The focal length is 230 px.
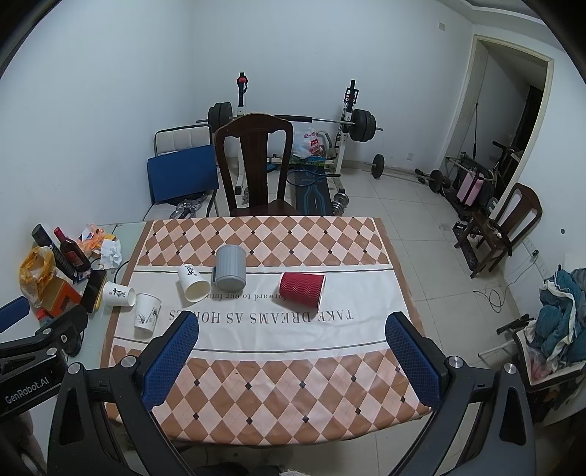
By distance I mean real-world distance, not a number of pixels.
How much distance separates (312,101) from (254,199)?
127.3 centimetres

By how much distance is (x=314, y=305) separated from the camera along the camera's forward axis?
1.483 feet

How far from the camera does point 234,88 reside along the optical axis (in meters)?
1.547

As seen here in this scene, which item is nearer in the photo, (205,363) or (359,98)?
(205,363)

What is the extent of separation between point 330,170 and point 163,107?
4.945 ft

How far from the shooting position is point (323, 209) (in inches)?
61.05

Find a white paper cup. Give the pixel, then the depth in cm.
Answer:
[192, 283], 43.9 cm

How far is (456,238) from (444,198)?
0.690 meters

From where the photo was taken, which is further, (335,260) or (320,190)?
(320,190)

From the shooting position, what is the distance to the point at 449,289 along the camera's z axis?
129.8 centimetres

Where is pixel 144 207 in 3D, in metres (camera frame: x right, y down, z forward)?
(-0.789, -0.212, 1.025)

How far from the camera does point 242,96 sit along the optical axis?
1463 millimetres

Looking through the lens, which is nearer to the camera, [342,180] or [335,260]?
[335,260]

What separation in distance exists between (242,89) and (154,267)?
1566mm

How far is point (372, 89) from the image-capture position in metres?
1.618

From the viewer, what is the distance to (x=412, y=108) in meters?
1.732

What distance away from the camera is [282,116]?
1681mm

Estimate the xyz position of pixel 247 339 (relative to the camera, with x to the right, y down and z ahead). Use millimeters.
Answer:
(-88, 187, 425)

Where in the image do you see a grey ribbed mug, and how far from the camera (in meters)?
[230,266], 0.467 meters

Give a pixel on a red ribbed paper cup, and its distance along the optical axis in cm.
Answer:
[302, 288], 44.9 cm
